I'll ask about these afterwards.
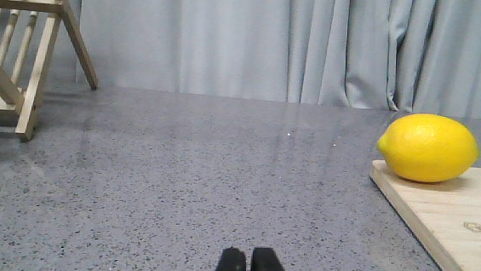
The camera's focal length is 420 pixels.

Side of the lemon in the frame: right.
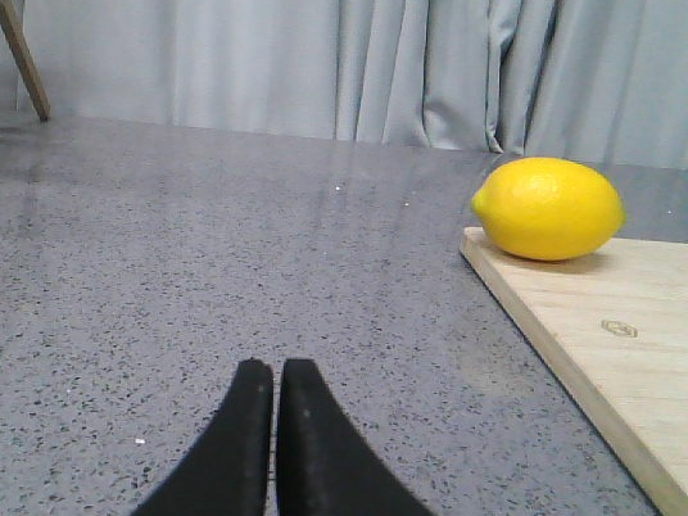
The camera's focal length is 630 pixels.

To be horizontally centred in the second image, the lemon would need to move left.
